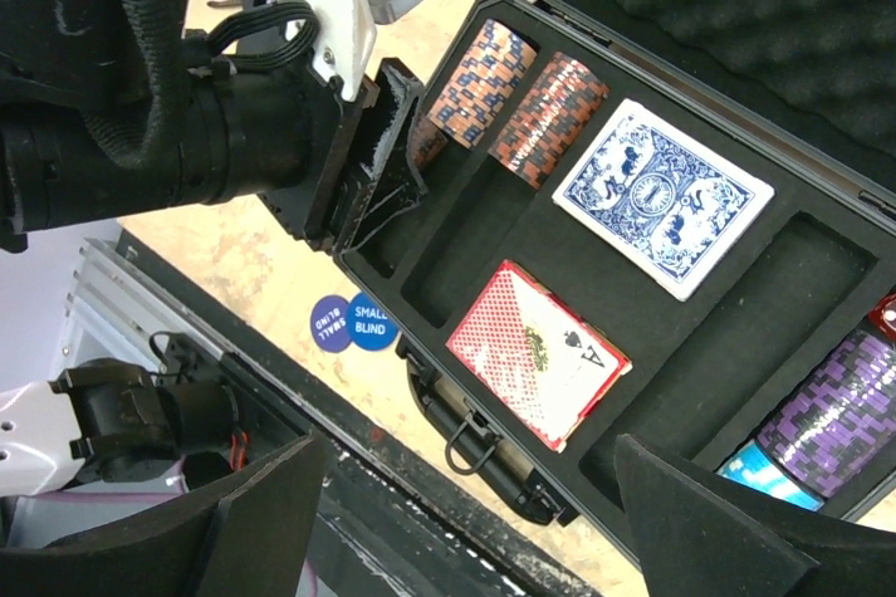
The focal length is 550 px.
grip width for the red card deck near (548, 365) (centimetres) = 9
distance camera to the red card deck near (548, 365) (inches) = 12
